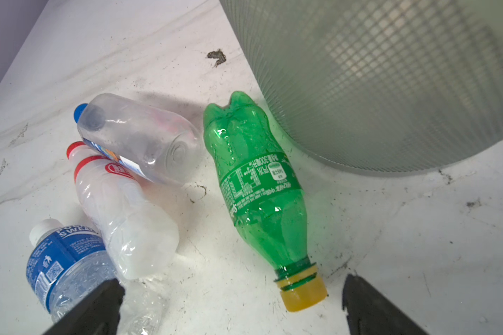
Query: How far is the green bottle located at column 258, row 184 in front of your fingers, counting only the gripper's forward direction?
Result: 7.8 centimetres.
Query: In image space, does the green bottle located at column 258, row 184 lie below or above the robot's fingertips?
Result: Above.
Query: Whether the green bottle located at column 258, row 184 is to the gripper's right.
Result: Yes.
